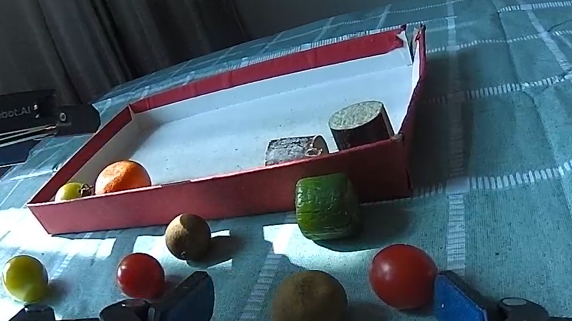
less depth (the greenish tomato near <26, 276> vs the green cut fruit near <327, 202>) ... The green cut fruit.
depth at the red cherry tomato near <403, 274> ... 158 millimeters.
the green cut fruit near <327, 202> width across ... 30 millimeters.
